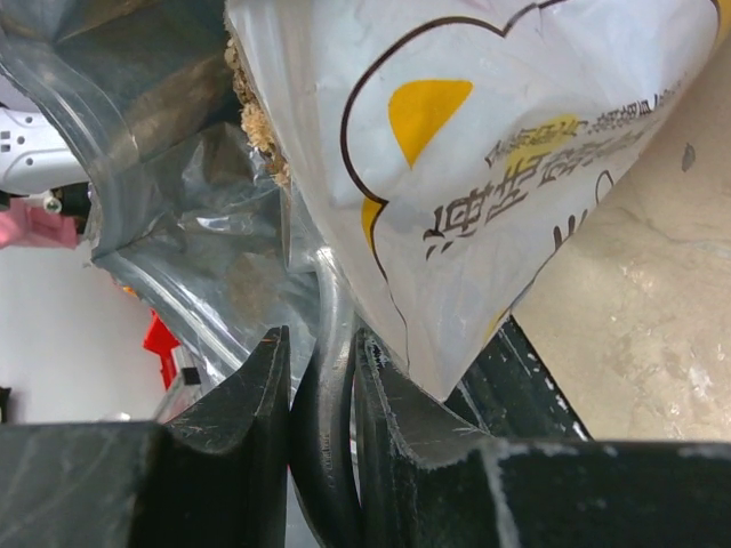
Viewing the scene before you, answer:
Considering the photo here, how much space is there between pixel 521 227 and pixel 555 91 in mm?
49

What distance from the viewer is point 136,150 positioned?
0.195m

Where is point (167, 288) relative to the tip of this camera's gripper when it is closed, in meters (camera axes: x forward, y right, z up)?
(0.048, -0.067, 0.022)

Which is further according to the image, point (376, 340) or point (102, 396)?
point (102, 396)

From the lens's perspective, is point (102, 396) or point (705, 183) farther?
point (102, 396)

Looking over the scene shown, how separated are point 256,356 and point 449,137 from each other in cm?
7.7

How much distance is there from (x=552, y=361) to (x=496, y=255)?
7.64 inches

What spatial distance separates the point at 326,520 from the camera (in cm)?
10.7

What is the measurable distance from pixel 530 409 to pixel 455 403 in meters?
0.060

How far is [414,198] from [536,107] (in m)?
0.044

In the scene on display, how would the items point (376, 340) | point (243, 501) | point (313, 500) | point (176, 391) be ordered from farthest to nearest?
point (176, 391) > point (376, 340) > point (313, 500) > point (243, 501)

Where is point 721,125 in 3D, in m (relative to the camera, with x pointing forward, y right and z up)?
(0.270, 0.184, 0.077)

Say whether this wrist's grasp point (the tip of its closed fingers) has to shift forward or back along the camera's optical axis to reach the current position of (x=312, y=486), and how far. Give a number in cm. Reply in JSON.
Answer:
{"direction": "back", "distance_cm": 3.8}

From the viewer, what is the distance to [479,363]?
0.376 meters

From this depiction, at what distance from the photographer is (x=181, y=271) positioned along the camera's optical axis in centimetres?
19.9

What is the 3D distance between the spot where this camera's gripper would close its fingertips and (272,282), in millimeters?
58

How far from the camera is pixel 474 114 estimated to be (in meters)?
0.137

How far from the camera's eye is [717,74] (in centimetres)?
27.1

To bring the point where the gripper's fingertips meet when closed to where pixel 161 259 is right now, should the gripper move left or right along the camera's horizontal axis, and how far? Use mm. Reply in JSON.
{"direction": "left", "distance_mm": 73}

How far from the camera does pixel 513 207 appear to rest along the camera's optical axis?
0.559 feet

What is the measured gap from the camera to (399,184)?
0.133 meters

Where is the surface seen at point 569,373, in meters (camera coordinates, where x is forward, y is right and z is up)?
(0.329, 0.131, -0.065)

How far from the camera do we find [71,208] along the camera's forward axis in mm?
1429

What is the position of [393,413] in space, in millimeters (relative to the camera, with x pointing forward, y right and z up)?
(86, 5, -24)

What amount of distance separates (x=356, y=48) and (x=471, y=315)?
0.094 metres

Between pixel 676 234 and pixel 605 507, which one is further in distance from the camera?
pixel 676 234

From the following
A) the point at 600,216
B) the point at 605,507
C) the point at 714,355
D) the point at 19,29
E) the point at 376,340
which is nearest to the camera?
the point at 605,507
